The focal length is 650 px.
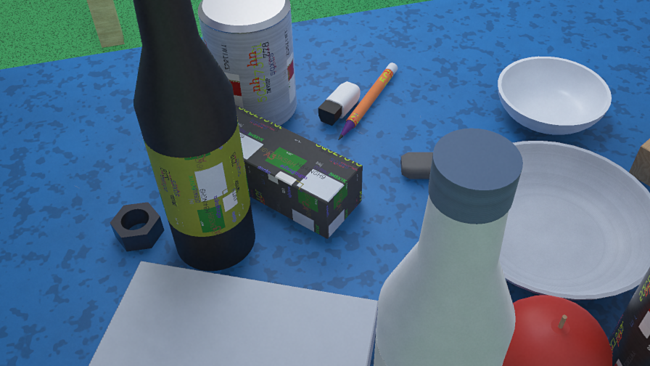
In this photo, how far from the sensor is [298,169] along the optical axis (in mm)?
486

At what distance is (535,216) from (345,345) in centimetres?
19.4

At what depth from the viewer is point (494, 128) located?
0.574 m

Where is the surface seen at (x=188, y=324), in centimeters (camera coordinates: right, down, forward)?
(-8.6, 8.9, 40.8)

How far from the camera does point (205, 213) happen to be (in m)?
0.428

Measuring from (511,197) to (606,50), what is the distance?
1.641 feet

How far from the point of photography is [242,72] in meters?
0.523

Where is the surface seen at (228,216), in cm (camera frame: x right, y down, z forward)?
(-6.5, 2.2, 44.0)

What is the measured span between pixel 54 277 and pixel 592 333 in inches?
14.27

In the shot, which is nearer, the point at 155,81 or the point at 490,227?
the point at 490,227

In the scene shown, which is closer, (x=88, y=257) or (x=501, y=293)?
(x=501, y=293)

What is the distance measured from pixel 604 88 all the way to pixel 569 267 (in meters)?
0.186

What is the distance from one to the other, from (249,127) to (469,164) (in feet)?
1.055

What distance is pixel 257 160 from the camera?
49.3cm

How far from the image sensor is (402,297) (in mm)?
268

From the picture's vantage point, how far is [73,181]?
53.9 cm

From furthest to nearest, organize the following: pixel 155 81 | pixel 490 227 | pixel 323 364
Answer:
1. pixel 323 364
2. pixel 155 81
3. pixel 490 227

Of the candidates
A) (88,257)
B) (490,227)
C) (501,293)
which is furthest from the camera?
(88,257)

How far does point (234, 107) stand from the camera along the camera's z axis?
15.77 inches

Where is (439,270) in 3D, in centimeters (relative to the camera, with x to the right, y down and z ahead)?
(4.3, 3.3, 24.6)

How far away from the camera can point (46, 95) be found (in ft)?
2.029

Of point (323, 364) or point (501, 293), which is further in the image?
point (323, 364)

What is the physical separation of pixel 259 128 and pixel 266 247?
0.096 metres
